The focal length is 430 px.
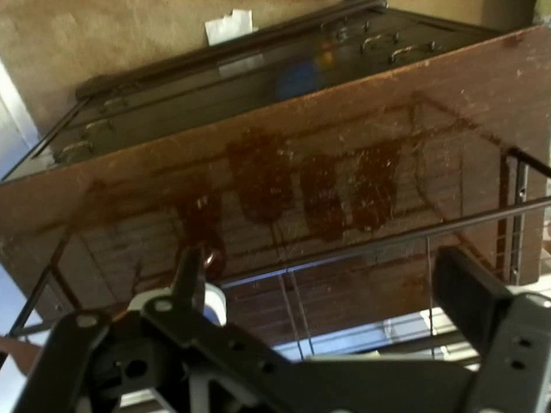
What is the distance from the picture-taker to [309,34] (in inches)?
45.06

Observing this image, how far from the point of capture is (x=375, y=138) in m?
0.653

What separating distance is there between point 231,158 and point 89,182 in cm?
21.6

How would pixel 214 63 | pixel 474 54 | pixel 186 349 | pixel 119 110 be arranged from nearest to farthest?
1. pixel 186 349
2. pixel 474 54
3. pixel 119 110
4. pixel 214 63

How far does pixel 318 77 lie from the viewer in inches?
26.93

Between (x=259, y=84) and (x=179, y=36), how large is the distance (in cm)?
60.9

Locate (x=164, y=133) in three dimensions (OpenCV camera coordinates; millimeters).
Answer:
(-166, -110, 629)

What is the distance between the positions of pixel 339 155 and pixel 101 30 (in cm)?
92.4

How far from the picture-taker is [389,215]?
0.728 m

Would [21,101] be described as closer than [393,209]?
No

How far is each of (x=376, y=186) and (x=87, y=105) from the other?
85.4 cm

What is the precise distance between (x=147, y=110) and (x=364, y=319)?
0.595 meters

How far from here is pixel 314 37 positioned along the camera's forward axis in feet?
3.564

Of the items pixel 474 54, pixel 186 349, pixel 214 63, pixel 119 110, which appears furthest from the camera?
pixel 214 63

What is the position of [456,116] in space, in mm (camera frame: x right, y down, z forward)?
(264, -132, 655)

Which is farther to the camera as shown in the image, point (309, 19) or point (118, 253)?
point (309, 19)

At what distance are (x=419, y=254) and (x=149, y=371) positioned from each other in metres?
0.734

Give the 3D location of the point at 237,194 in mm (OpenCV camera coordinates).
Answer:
(-61, -18, 668)

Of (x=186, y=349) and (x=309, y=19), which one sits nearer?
(x=186, y=349)

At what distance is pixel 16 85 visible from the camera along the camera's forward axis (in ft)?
4.126

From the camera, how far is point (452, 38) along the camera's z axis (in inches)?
26.66

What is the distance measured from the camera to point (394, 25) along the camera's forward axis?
91.6 centimetres

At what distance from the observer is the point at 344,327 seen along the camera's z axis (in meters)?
0.858
